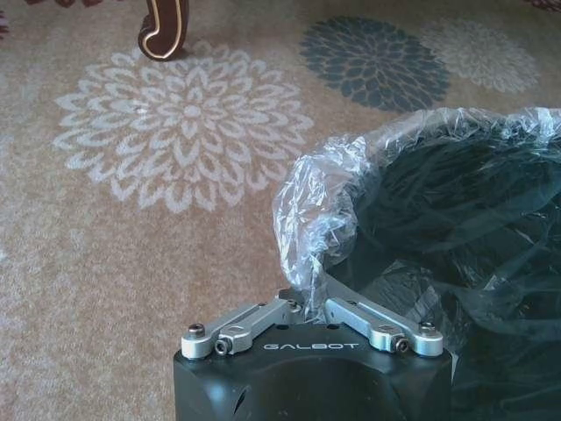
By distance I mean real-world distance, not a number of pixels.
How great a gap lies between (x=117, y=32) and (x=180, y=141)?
13.51 inches

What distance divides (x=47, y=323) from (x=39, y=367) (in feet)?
0.166

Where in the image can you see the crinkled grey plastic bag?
(312, 210)

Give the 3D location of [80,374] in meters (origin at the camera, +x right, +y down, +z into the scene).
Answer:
(-0.233, 0.184, 0.394)

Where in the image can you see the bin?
(456,228)

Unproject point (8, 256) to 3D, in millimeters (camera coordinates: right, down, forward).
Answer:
(-361, 54, 450)

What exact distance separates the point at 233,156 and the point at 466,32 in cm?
85.3

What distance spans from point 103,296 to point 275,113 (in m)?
0.444

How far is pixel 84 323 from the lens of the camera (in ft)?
1.388

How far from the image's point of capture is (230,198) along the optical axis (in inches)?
21.90

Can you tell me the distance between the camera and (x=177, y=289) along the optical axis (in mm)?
465

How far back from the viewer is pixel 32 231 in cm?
47.4

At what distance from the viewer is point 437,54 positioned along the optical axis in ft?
2.959

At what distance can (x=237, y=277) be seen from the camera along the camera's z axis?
0.488 m

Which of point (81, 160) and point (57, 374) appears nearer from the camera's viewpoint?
point (57, 374)

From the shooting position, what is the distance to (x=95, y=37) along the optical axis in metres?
0.712

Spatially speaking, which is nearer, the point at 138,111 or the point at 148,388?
the point at 148,388

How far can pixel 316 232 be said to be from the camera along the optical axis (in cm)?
16.0

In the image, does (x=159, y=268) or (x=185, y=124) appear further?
(x=185, y=124)
